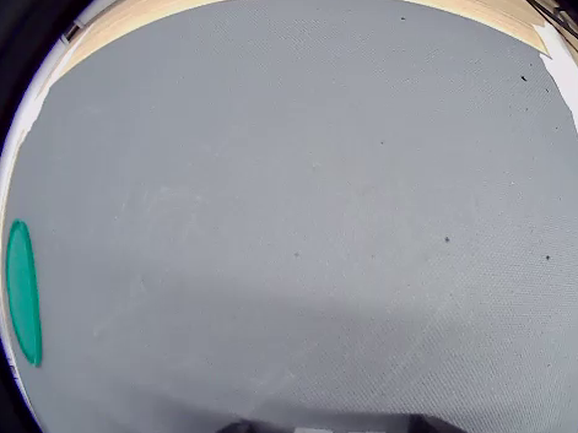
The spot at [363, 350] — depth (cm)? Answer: 7.7
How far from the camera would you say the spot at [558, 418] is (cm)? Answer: 5.8
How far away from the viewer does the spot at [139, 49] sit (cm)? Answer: 11.4
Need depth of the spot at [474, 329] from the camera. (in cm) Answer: 7.4
